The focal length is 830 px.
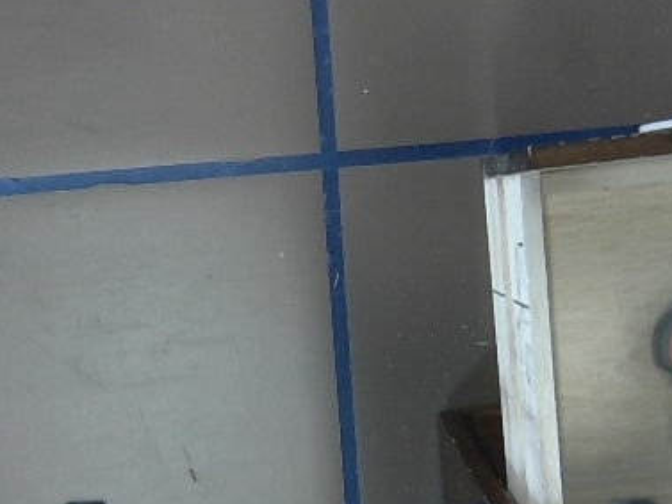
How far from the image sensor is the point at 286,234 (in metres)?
0.510

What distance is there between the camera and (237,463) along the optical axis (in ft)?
1.731

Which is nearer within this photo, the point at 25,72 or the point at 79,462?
the point at 25,72

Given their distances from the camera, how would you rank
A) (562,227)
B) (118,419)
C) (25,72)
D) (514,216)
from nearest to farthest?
(514,216) → (562,227) → (25,72) → (118,419)

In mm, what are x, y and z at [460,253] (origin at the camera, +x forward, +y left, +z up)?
(519, -77, -1)

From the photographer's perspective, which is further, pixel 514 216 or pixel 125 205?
pixel 125 205

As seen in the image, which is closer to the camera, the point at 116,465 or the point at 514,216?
the point at 514,216

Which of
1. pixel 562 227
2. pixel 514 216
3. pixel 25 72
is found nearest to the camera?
pixel 514 216

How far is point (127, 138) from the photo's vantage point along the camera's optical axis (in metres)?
0.495

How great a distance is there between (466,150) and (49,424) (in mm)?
311

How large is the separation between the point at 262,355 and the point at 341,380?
52 millimetres

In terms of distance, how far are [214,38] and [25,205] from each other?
151 millimetres

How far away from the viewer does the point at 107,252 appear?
1.651ft

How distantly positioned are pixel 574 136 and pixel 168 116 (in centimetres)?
24.3

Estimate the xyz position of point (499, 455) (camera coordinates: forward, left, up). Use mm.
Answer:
(452, -89, -111)

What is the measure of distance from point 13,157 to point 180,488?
0.759 ft

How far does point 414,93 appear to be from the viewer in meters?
0.504

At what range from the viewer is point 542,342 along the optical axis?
0.357m

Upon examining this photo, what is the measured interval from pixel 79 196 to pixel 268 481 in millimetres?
215

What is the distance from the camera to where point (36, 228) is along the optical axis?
498 mm

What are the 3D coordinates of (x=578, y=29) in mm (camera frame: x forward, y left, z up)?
(506, -142, 130)

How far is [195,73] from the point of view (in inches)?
19.41

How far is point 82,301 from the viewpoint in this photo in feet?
1.662
